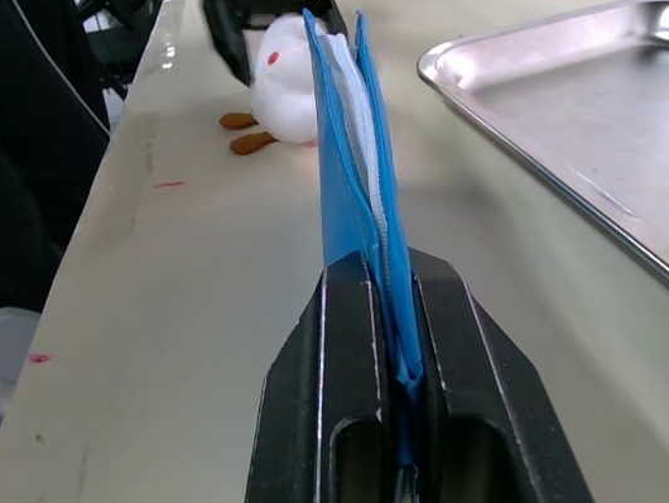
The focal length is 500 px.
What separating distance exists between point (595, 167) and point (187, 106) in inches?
9.94

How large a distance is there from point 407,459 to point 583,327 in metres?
0.115

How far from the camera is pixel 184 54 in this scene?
1.393ft

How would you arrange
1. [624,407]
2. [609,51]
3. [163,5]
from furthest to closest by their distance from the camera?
[163,5]
[609,51]
[624,407]

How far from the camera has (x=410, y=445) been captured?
0.212 ft

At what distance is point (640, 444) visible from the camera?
128 mm

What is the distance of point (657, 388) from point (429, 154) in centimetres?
14.4

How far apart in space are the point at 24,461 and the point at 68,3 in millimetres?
831

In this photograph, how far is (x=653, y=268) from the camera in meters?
0.172

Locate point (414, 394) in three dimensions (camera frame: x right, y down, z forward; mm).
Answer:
(10, 18, 64)

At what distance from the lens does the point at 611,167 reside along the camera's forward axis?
0.727 ft

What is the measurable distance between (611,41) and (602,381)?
26.8 cm

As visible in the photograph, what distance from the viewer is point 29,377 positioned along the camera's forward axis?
0.566ft

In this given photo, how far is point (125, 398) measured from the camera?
6.30 inches

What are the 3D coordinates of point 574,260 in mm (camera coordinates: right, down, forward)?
(88, 3, 180)

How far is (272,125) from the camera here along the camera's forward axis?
267mm

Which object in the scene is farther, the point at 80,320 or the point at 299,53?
the point at 299,53

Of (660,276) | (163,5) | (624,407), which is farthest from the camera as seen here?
(163,5)

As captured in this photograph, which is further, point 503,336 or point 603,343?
point 603,343

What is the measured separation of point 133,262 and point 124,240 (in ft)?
0.060

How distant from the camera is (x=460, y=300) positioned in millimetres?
72

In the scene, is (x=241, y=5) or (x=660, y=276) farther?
(x=241, y=5)

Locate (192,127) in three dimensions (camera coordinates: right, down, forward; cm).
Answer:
(-8.9, -7.8, 30.7)
